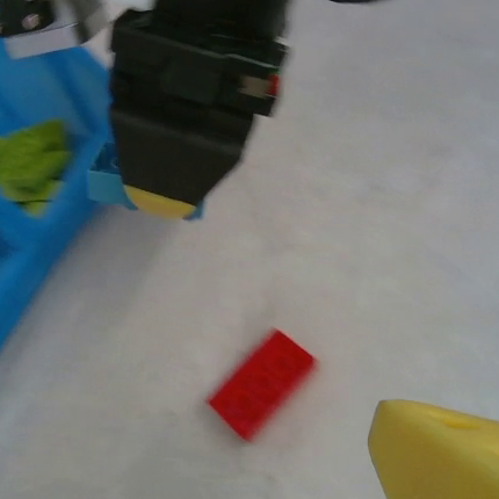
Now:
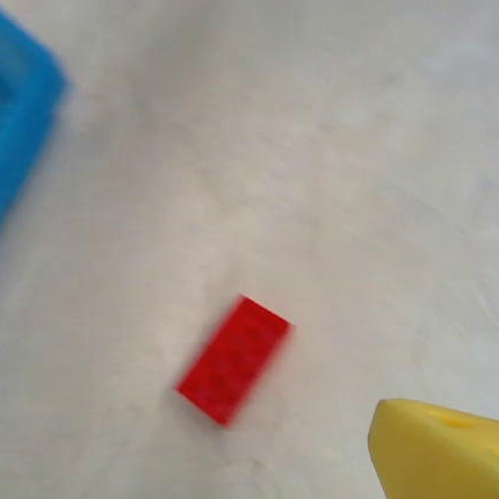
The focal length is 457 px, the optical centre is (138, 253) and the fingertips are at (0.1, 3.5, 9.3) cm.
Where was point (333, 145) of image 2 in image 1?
[380, 204]
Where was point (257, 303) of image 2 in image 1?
[288, 337]
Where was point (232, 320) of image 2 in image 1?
[264, 349]
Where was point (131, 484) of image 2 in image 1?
[157, 479]
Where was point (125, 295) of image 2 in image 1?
[174, 314]
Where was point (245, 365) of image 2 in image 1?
[270, 390]
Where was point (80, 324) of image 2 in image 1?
[131, 334]
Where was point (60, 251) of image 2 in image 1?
[123, 268]
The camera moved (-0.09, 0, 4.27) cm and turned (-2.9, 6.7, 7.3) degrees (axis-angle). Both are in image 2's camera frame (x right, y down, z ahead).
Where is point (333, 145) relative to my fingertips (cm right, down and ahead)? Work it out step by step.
Match in image 1: (380, 204)
Lens distortion: small
Corrected for the turn = (380, 204) rotated by (2.9, -6.7, -7.3) degrees = (308, 158)
Disparity in x = 308 - 333 = -25 px
Pixels from centre = 308 - 138 = 170 px
Depth = (focal length * move right - pixels from centre * move ahead) / disparity = (457 * (-0.09) - 170 * 4.27) / (-25) = (-41.13 - 725.9) / (-25) = -767.03 / (-25) = 30.7 cm
Right of the camera = (x - centre x) * depth / focal length = (333 - 138) * 30.7 / 457 = 13.1 cm
Down from the camera = (y - centre y) * depth / focal length = (145 - 253) * 30.7 / 457 = -7.3 cm
From the fingertips = (right, down, depth) - fingertips = (13.1, -7.3, 30.7) - (0.1, 3.5, 9.3) = (13.0, -10.8, 21.4) cm
Between the fingers? no
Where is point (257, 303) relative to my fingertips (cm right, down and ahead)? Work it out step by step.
Match in image 1: (288, 337)
Lens distortion: small
Corrected for the turn = (288, 337) rotated by (2.9, -6.7, -7.3) degrees = (238, 295)
Disparity in x = 238 - 257 = -19 px
Pixels from centre = 238 - 138 = 100 px
Depth = (focal length * move right - pixels from centre * move ahead) / disparity = (457 * (-0.09) - 100 * 4.27) / (-19) = (-41.13 - 427) / (-19) = -468.13 / (-19) = 24.6 cm
Right of the camera = (x - centre x) * depth / focal length = (257 - 138) * 24.6 / 457 = 6.4 cm
Down from the camera = (y - centre y) * depth / focal length = (303 - 253) * 24.6 / 457 = 2.7 cm
From the fingertips = (right, down, depth) - fingertips = (6.4, 2.7, 24.6) - (0.1, 3.5, 9.3) = (6.3, -0.8, 15.3) cm
Between the fingers? no
